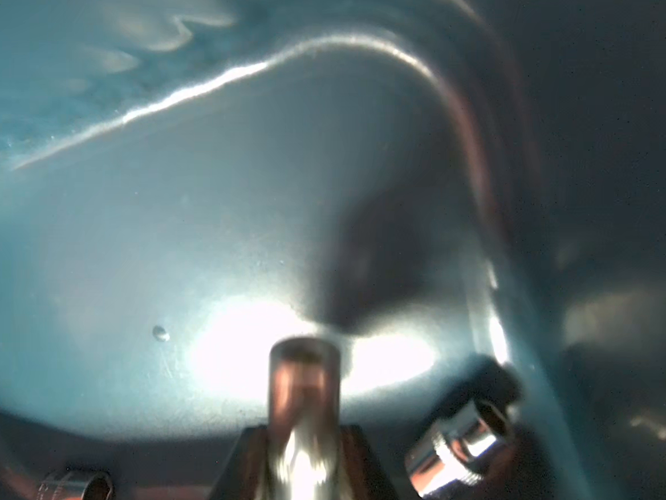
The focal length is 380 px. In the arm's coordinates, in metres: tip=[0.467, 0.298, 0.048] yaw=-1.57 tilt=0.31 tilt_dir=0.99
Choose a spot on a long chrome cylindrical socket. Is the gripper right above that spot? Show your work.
Long chrome cylindrical socket: pixel (305, 359)
Where the gripper would land: (298, 449)
Offset right in the picture ≈ 0.002 m
Offset up in the picture ≈ 0.027 m
Picture right, in the arm's axes = (cos(yaw), sin(yaw)) = (cos(-1.57), sin(-1.57)) = (0.001, -1.000)
Picture up, in the arm's axes = (-sin(yaw), cos(yaw)) = (1.000, 0.001)
Move = offset right × picture right + offset up × picture up = 0.002 × (0.001, -1.000) + 0.027 × (1.000, 0.001) = (0.027, -0.002) m
New position = tip + move = (0.467, 0.298) + (0.027, -0.002) = (0.494, 0.296) m
Length of the move = √(0.027² + (-0.002)²) = 0.027 m
Lined up (within 0.02 m)? 0.027 ≥ 0.02, so no
